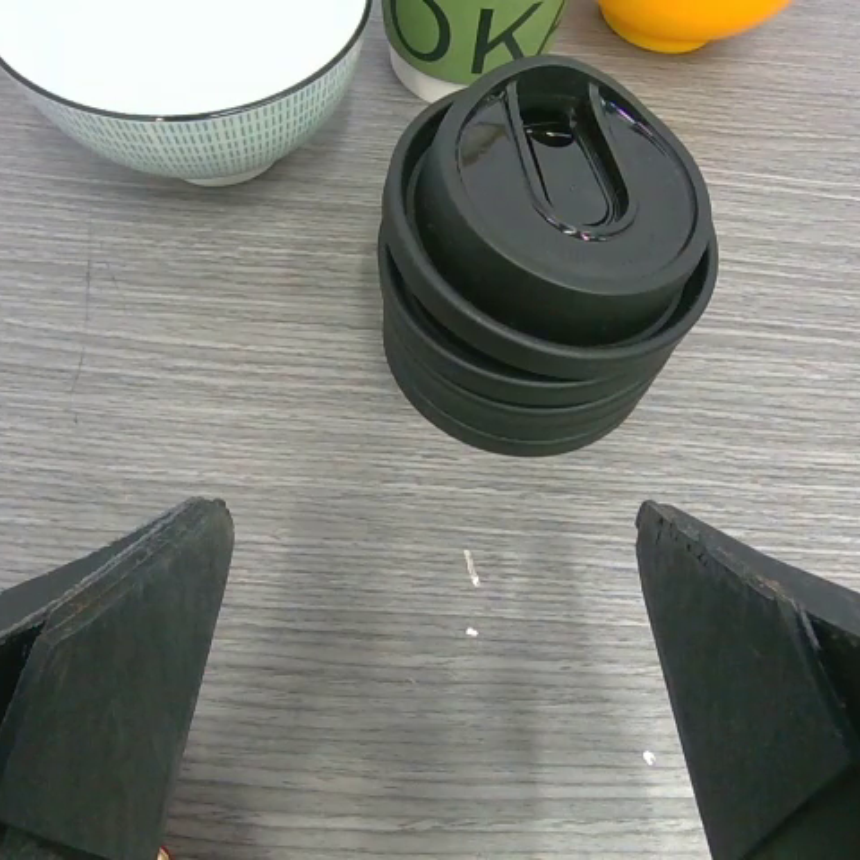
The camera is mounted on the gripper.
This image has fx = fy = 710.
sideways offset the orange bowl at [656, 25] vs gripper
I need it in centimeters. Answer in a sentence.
The TCP must translate sideways to align with the orange bowl at [656, 25], by 8.4 cm to the right.
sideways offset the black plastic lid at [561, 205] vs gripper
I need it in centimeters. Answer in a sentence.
The TCP must translate sideways to align with the black plastic lid at [561, 205], by 3.1 cm to the right.
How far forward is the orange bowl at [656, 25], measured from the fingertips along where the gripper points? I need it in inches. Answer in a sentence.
The forward offset of the orange bowl at [656, 25] from the gripper's fingertips along the gripper's pointing direction is 8.2 in.
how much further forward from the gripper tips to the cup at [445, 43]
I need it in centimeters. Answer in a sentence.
Looking down the gripper's axis, the fingertips are behind the cup at [445, 43] by 17.8 cm.
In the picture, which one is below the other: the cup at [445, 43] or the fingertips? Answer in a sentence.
The fingertips appear below the cup at [445, 43] in the picture.
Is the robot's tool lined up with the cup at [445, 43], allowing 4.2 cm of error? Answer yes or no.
Yes
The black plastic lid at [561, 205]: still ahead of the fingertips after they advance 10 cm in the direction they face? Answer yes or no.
No
